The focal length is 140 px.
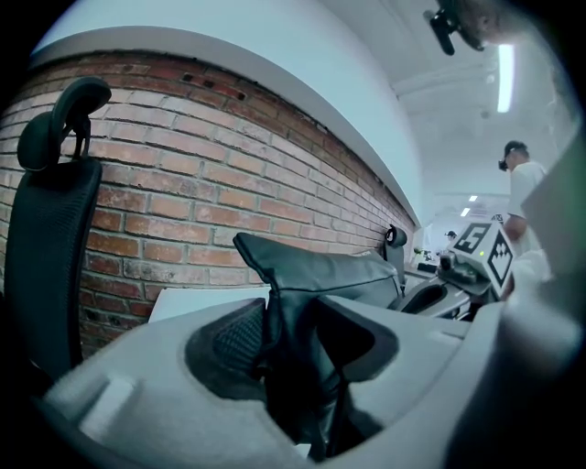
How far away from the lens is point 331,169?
62.0 cm

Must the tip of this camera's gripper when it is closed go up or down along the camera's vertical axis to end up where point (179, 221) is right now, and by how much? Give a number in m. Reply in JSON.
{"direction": "up", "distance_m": 0.083}

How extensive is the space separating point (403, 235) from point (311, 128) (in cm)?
122.6

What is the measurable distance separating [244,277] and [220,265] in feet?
0.303

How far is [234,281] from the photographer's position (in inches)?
16.24

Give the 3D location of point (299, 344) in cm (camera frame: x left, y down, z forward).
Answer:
(-0.5, 8.5, 8.8)

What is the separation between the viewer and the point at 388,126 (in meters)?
0.788

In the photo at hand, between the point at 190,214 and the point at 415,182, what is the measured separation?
2.254 metres

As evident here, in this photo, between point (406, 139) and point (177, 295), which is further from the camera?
point (406, 139)

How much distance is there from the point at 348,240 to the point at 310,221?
32.8 cm

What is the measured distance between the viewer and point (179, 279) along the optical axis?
311mm

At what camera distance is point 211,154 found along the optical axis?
1.067ft

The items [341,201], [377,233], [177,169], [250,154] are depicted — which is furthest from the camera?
[377,233]

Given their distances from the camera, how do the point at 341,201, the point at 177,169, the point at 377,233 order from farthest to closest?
the point at 377,233 → the point at 341,201 → the point at 177,169

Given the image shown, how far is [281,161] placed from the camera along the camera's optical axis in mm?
459

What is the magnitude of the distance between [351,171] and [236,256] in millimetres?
729

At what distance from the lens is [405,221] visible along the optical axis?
5.632ft

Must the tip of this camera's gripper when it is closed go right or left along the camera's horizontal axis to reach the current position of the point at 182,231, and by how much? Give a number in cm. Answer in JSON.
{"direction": "left", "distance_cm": 30.4}

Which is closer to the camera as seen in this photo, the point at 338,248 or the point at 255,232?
the point at 255,232

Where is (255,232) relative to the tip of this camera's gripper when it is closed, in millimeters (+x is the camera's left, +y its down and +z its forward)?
(130, -55, 326)

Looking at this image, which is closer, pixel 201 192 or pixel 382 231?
pixel 201 192

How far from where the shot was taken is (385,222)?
44.90 inches

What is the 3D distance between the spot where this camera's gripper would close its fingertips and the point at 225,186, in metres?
0.376

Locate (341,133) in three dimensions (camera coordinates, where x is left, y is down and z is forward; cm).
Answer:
(-23.3, -48.2, 56.4)

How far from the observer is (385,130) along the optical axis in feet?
2.410

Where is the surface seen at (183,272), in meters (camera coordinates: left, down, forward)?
(0.308, 0.112, 0.318)

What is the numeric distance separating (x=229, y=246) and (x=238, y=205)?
0.127 m
